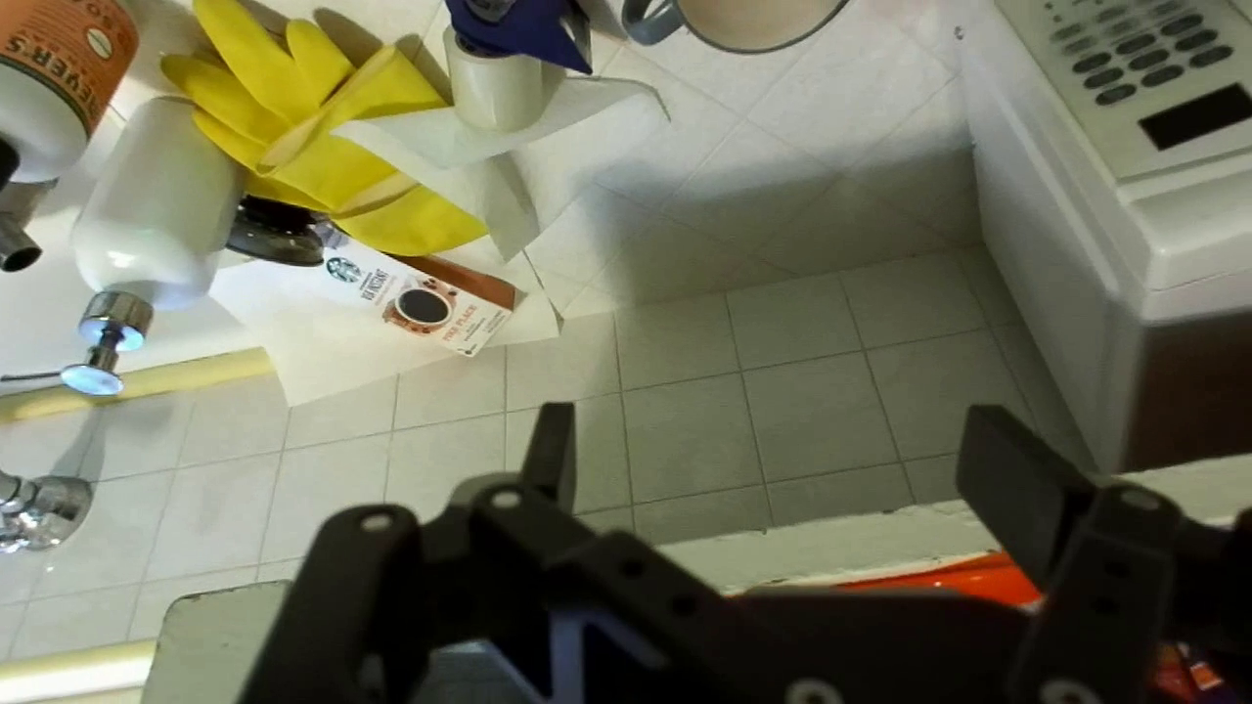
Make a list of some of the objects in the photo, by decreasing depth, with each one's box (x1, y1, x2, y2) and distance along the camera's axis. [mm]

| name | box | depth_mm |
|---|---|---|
| white paper sheet | [210, 239, 559, 406] | 688 |
| chrome faucet | [0, 471, 92, 553] | 665 |
| chrome faucet | [0, 182, 55, 272] | 611 |
| white paper sheet | [334, 79, 666, 260] | 539 |
| yellow rubber glove | [161, 0, 486, 255] | 445 |
| white soap dispenser | [62, 98, 244, 395] | 413 |
| orange label bottle | [0, 0, 139, 187] | 363 |
| white microwave | [950, 0, 1252, 472] | 314 |

